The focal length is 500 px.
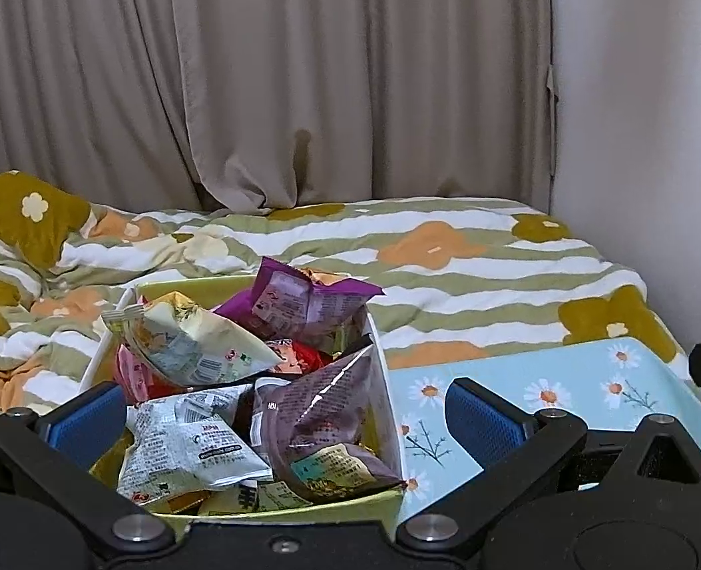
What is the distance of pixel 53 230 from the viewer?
1.09m

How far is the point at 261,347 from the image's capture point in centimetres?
36.3

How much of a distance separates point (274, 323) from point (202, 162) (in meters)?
1.07

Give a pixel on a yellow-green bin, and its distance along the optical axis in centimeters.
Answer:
(387, 428), 35.0 centimeters

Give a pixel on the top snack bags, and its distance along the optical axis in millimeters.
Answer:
[206,347], 342 millimeters

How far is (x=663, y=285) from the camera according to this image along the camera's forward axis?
3.712ft

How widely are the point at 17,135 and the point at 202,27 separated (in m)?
0.71

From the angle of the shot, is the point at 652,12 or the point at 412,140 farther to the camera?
the point at 412,140

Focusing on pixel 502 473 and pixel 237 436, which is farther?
pixel 237 436

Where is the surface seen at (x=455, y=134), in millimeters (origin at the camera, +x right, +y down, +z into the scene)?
(352, -488, 1558)

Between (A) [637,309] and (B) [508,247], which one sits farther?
(B) [508,247]

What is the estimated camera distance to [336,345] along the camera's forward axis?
0.46 m

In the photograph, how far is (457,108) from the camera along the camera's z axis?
151.3cm

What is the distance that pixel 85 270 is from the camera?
1.10 metres

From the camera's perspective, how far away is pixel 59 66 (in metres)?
1.24

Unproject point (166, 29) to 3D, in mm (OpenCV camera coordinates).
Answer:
(-516, -743, 1231)

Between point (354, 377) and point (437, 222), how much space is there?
1.07m

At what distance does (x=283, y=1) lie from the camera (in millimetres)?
1252

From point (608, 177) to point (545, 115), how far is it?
1.130ft
